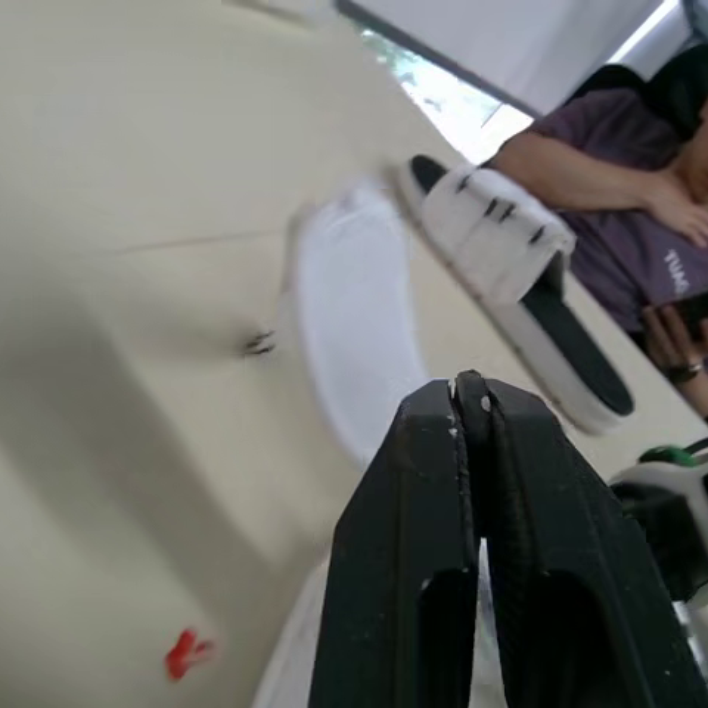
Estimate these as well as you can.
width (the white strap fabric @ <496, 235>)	4 inches
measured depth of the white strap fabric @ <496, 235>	17 inches
